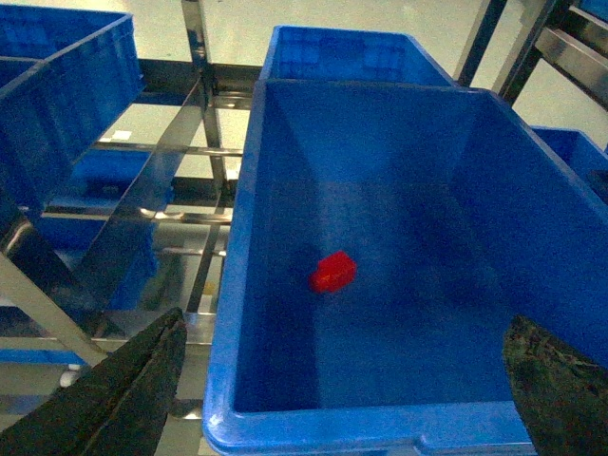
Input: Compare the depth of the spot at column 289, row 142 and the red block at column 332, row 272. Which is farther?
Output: The spot at column 289, row 142
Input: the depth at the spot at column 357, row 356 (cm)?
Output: 42.0 centimeters
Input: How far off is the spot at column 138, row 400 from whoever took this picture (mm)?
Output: 75 millimeters
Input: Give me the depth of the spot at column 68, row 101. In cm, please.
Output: 63.1 centimeters
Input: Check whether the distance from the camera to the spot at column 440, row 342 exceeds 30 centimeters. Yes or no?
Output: Yes
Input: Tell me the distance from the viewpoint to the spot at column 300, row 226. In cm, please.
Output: 57.1 centimeters
